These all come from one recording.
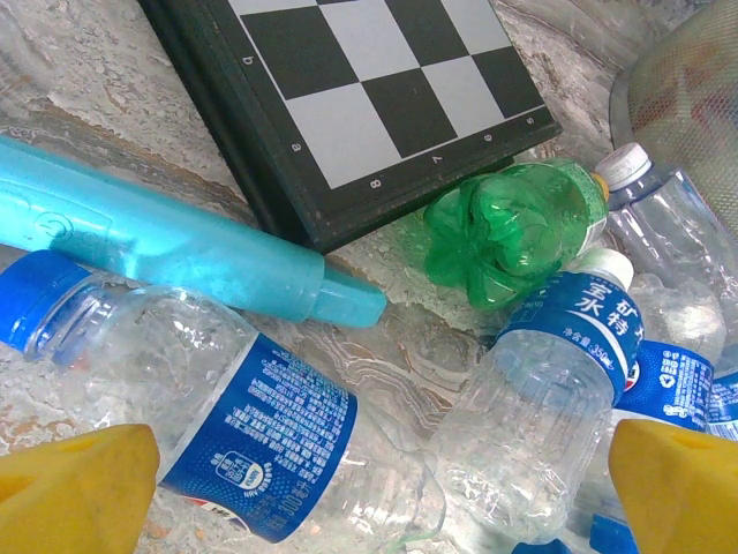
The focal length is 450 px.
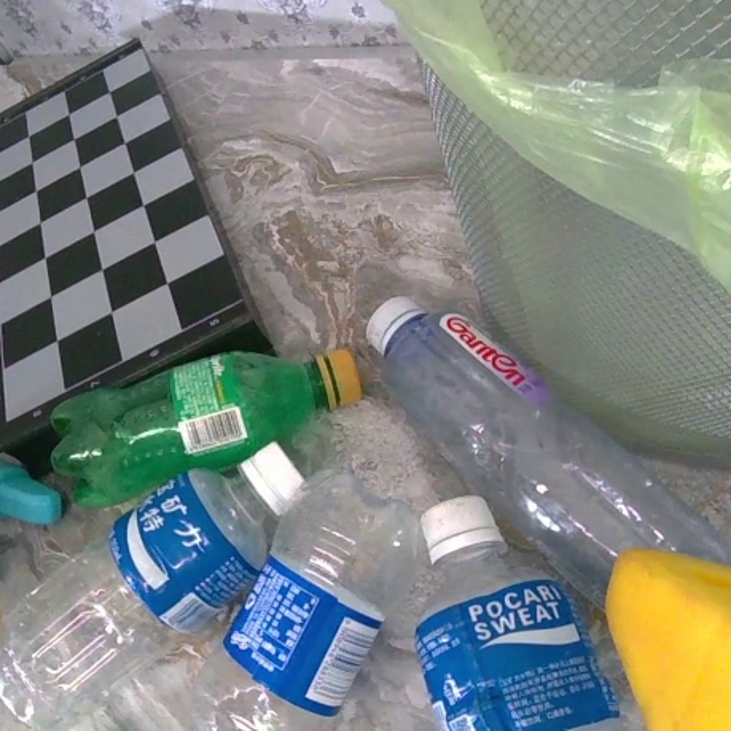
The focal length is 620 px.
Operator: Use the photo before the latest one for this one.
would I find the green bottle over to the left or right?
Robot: right
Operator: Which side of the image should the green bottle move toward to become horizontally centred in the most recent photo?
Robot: right
